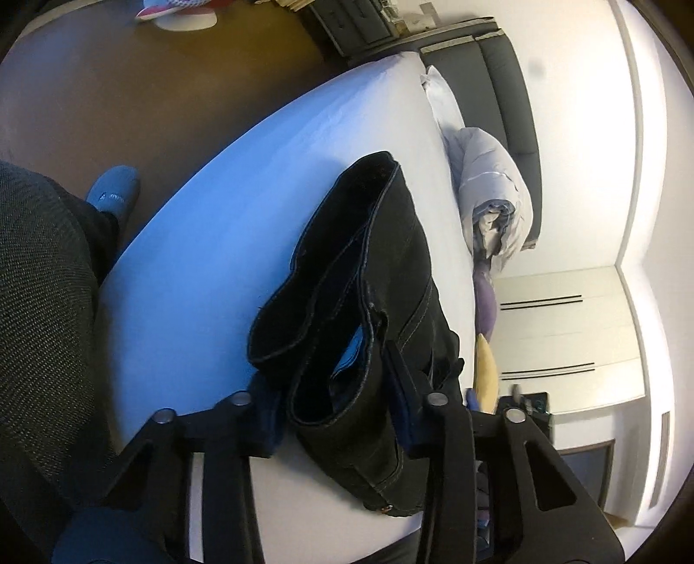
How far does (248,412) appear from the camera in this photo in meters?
0.077

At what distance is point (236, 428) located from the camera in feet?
0.225

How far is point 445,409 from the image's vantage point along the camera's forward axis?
0.237 ft

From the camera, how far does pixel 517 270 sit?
2697 millimetres

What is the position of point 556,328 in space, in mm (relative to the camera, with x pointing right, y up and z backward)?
(2541, -559, -2371)

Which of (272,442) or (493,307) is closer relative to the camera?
(272,442)

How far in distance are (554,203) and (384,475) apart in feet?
9.091

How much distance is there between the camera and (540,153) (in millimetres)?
1579

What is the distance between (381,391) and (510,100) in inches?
85.23

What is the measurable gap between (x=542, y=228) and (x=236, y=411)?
2.970m

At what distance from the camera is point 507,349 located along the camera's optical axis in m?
2.607

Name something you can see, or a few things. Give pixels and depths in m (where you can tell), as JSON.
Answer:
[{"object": "rolled grey duvet", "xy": [494, 190], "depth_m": 0.906}, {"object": "white bed", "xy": [243, 208]}, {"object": "dark headboard", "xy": [512, 86], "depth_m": 1.220}]

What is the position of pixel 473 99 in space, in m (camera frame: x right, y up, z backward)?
(0.948, 1.280, -1.415)

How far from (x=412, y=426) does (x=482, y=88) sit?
6.917ft

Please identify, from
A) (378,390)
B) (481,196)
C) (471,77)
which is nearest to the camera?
(378,390)

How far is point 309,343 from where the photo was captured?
0.109 metres

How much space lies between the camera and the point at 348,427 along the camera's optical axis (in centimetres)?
8.6

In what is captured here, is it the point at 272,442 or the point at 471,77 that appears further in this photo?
the point at 471,77
